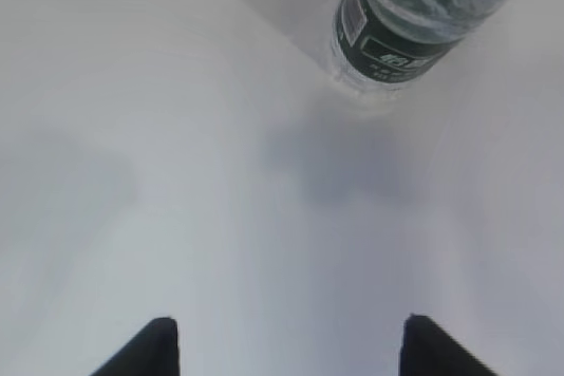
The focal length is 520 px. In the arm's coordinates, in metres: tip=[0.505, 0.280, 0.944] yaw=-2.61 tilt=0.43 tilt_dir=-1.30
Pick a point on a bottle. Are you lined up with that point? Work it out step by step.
Bottle: at (408, 24)
Spot straight below the gripper: (252, 291)
Offset right in the image ≈ 0.054 m
Offset up in the image ≈ 0.110 m
Image right, in the arm's axes = (cos(yaw), sin(yaw)) = (cos(-2.61), sin(-2.61)) = (-0.862, -0.507)
Image up, in the arm's axes = (-sin(yaw), cos(yaw)) = (0.507, -0.862)
Move = offset right · image right + offset up · image up = 0.054 · (-0.862, -0.507) + 0.110 · (0.507, -0.862) = (0.009, -0.122) m
Target = tip + move = (0.505, 0.280) + (0.009, -0.122) = (0.514, 0.158) m
Distance to move = √(0.009² + (-0.122)²) = 0.122 m
Lined up (within 0.02 m)? 0.122 ≥ 0.02, so no
